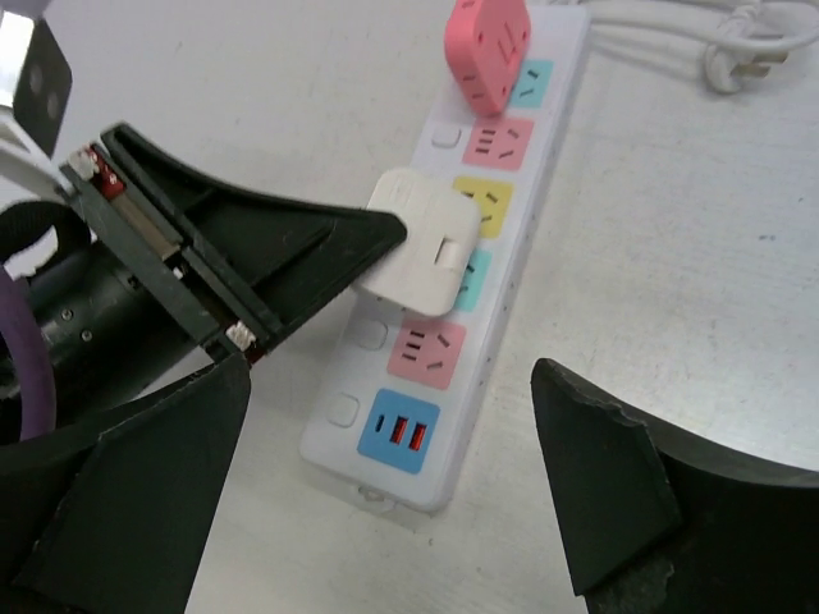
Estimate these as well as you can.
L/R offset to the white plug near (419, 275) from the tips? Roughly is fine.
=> The left/right displacement of the white plug near (419, 275) relative to the tool tip is 10mm right.
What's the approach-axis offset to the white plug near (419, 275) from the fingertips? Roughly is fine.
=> The gripper's remaining advance to be level with the white plug near (419, 275) is 83mm.
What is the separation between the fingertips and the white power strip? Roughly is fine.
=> Distance from the fingertips to the white power strip: 107mm.
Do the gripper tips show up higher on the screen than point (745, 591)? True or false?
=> True.
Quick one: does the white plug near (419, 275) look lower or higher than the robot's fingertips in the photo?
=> In the photo, the white plug near (419, 275) appears higher than the robot's fingertips.
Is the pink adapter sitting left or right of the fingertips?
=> Horizontally, the pink adapter is offset from the gripper to the right.
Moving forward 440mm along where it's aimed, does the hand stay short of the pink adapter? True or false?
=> False.
